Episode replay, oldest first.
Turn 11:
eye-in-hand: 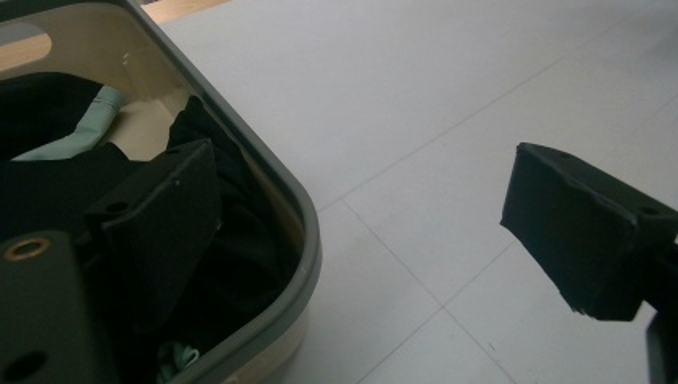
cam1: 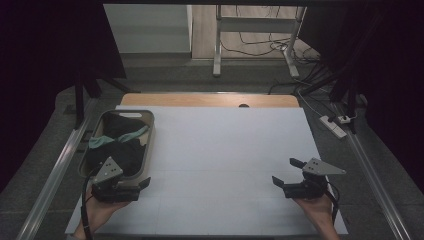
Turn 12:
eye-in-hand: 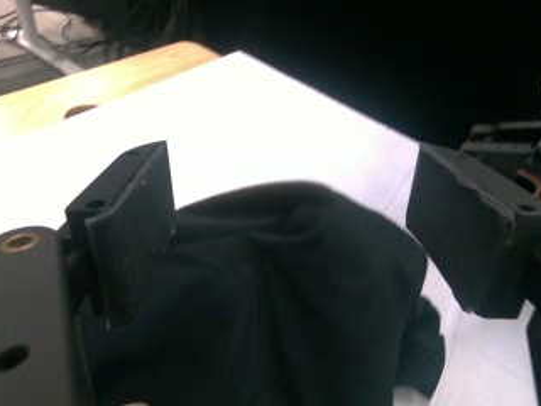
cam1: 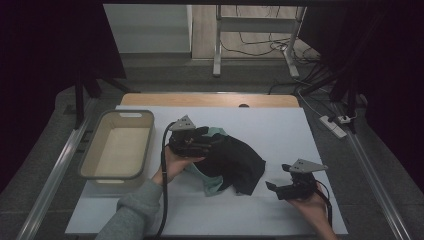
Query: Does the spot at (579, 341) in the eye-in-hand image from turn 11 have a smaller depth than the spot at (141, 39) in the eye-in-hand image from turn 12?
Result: Yes.
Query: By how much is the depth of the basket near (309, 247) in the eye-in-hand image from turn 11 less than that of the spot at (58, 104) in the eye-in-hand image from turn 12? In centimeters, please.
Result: 28.5 cm.
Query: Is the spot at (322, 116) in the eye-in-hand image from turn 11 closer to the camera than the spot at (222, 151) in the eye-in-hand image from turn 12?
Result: Yes.
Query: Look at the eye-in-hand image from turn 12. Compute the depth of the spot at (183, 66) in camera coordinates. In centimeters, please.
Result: About 52.0 cm.
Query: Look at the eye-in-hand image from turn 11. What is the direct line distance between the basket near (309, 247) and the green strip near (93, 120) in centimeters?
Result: About 22.3 cm.
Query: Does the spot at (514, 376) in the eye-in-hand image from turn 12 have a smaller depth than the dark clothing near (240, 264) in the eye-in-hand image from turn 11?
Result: No.
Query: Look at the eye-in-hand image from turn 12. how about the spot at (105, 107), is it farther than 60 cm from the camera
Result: No.
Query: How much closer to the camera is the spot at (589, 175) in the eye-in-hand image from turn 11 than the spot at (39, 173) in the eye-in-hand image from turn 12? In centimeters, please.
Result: 22.2 cm.
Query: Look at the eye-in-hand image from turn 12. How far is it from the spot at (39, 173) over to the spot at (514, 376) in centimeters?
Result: About 39.9 cm.
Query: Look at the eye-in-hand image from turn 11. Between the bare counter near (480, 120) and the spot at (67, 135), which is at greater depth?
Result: The bare counter near (480, 120).
